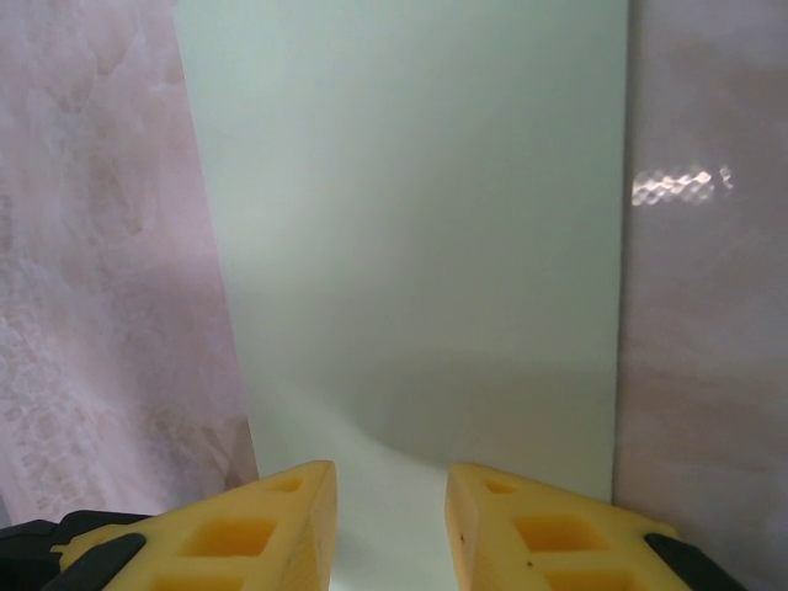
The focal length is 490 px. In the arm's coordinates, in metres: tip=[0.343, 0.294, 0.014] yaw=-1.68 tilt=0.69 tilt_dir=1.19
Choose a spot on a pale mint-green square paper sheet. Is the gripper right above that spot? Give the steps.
Pale mint-green square paper sheet: at (414, 159)
Spot straight below the gripper: (412, 471)
Gap right in the image ~ 0.002 m
Gap up in the image ~ 0.061 m
Image right, in the arm's axes = (cos(yaw), sin(yaw)) = (cos(-1.68), sin(-1.68)) = (-0.109, -0.994)
Image up, in the arm's axes = (-sin(yaw), cos(yaw)) = (0.994, -0.109)
Move = gap right * image right + gap up * image up = 0.002 * (-0.109, -0.994) + 0.061 * (0.994, -0.109) = (0.060, -0.009) m
Goal = tip + move = (0.343, 0.294) + (0.060, -0.009) = (0.403, 0.285) m
Length of the move = sqrt(0.060**2 + (-0.009)**2) = 0.061 m
Lined up (within 0.02 m)? 0.061 >= 0.02, so no
